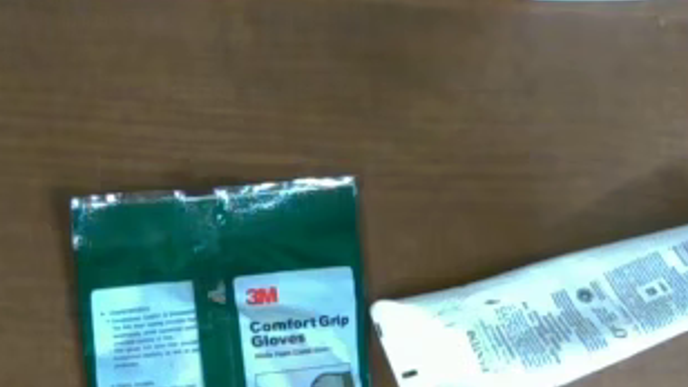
**Question:** Estimate the distance from the camera to the point at (224, 7). [metres]
**Answer:** 0.382

**Question:** In this picture, how far from the camera is the point at (99, 10) (metres)?
**Answer:** 0.366

**Question:** The point at (63, 39) is how far from the camera (metres)?
**Answer:** 0.359

**Question:** So how far away from us is the point at (383, 52) in this picture (metres)?
**Answer:** 0.399

**Question:** what's the real distance the point at (307, 318) to the point at (63, 39)
[metres]
**Answer:** 0.186

